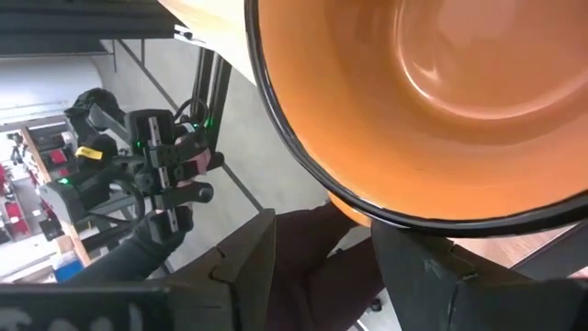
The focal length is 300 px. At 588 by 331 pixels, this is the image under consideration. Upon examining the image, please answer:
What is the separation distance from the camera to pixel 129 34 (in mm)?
366

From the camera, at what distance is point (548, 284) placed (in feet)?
0.13

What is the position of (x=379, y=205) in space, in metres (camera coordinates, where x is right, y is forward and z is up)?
(0.025, 0.087, -0.011)

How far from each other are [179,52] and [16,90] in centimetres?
215.6

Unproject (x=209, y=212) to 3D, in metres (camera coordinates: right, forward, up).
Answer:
(-0.722, 2.518, -0.387)

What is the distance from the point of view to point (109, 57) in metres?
3.23

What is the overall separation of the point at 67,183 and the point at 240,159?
1602mm

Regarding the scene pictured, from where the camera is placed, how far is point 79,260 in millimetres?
2012

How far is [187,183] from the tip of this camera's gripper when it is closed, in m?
0.40

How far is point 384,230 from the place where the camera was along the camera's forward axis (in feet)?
0.30

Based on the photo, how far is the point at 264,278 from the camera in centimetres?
8.3

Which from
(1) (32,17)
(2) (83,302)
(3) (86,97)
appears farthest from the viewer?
(3) (86,97)

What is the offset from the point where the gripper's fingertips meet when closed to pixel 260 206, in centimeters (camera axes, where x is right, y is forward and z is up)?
(-24.1, 186.8, -24.2)

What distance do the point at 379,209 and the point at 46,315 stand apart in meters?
0.07

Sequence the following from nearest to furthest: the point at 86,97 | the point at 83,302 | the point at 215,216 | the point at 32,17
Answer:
the point at 83,302 → the point at 32,17 → the point at 86,97 → the point at 215,216

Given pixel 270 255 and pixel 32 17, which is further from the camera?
pixel 32 17

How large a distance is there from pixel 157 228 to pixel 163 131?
156 mm

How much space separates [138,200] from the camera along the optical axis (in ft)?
1.36

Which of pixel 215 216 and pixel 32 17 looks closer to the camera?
pixel 32 17

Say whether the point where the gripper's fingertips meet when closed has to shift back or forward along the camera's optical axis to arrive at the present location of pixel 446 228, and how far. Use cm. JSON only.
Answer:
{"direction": "back", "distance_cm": 3.3}

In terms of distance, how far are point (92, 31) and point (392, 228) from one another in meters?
0.39

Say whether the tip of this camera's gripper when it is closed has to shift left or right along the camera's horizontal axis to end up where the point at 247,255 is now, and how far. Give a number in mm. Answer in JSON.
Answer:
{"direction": "left", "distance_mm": 22}

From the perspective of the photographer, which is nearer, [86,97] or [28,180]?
[86,97]

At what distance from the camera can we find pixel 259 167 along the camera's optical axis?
185.3 centimetres

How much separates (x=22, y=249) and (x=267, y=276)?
4.27 meters

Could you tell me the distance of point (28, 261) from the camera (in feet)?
10.06

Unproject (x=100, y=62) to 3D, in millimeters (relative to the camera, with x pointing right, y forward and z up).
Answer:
(-2296, 3476, 1227)
